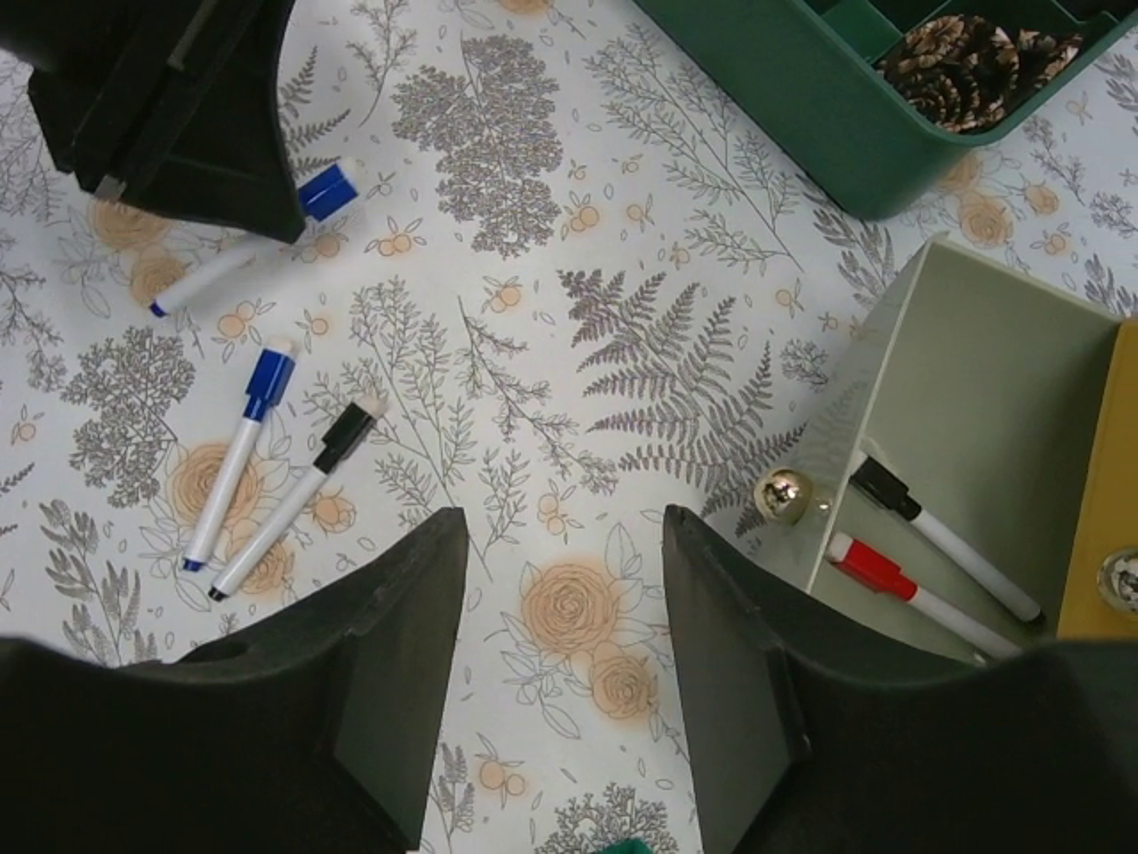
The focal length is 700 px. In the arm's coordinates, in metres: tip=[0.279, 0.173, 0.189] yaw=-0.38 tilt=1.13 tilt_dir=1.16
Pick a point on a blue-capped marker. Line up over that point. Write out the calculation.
Blue-capped marker: pixel (274, 365)
Spot straight below the gripper: (539, 574)
Offset right in the image ≈ -0.123 m
Offset up in the image ≈ 0.092 m
Image right, in the arm's axes = (cos(yaw), sin(yaw)) = (cos(-0.38), sin(-0.38)) = (0.929, -0.371)
Image up, in the arm's axes = (-sin(yaw), cos(yaw)) = (0.371, 0.929)
Move = offset right * image right + offset up * image up = -0.123 * (0.929, -0.371) + 0.092 * (0.371, 0.929) = (-0.080, 0.131) m
Goal = tip + move = (0.279, 0.173) + (-0.080, 0.131) = (0.199, 0.304) m
Distance to move = sqrt((-0.080)^2 + 0.131^2) = 0.153 m
Lined up before the move (within 0.02 m)? 0.153 >= 0.02, so no
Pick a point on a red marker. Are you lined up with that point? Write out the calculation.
Red marker: pixel (847, 552)
Spot straight below the gripper: (539, 574)
Offset right in the image ≈ 0.129 m
Offset up in the image ≈ 0.008 m
Image right, in the arm's axes = (cos(yaw), sin(yaw)) = (cos(-0.38), sin(-0.38)) = (0.929, -0.371)
Image up, in the arm's axes = (-sin(yaw), cos(yaw)) = (0.371, 0.929)
Move = offset right * image right + offset up * image up = 0.129 * (0.929, -0.371) + 0.008 * (0.371, 0.929) = (0.123, -0.040) m
Goal = tip + move = (0.279, 0.173) + (0.123, -0.040) = (0.402, 0.133) m
Distance to move = sqrt(0.123^2 + (-0.040)^2) = 0.129 m
Lined up (within 0.02 m)? 0.129 >= 0.02, so no
